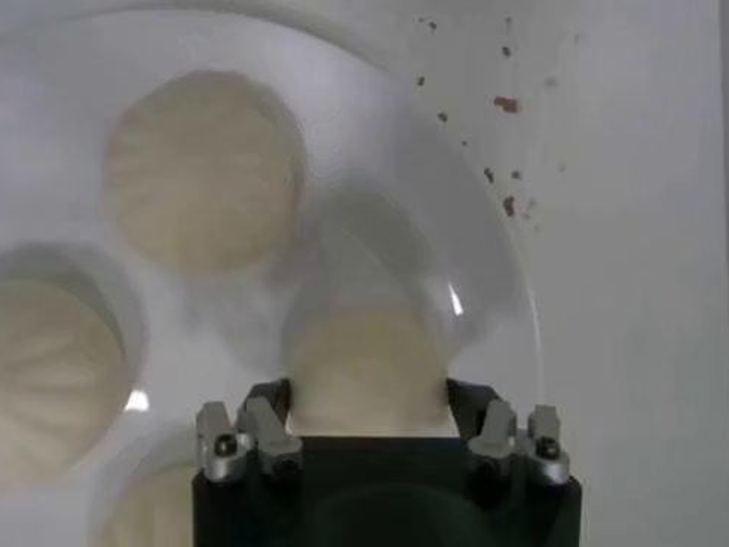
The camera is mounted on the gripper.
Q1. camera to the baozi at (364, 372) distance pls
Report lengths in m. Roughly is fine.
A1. About 0.23 m.

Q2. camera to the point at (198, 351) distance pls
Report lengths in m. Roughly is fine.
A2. About 0.22 m.

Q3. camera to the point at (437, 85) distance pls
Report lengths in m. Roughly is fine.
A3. About 0.26 m.

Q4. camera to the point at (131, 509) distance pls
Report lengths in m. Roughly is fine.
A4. About 0.21 m.

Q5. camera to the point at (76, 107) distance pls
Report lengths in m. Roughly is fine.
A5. About 0.20 m.

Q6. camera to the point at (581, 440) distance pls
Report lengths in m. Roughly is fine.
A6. About 0.28 m.

